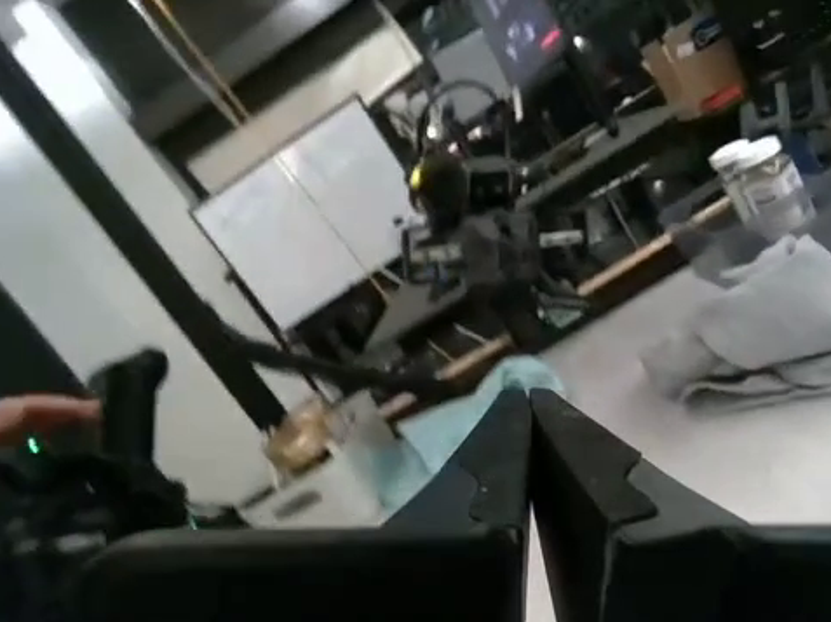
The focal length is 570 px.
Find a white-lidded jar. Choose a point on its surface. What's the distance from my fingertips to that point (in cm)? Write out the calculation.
Where the fingertips would meet: at (533, 413), depth ≈ 10.9 cm
White-lidded jar: at (784, 211), depth ≈ 51.5 cm
Ahead = object depth − fingertip depth = 51.5 − 10.9 = 40.6 cm
Right of the fingertips ≈ 27.0 cm
Down from the fingertips ≈ -11.4 cm
Total distance = √(ahead² + right² + down²) = √(40.6² + 27.0² + (-11.4)²) = 50.1 cm
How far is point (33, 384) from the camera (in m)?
2.227
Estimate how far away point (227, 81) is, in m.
3.341
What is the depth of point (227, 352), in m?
0.738
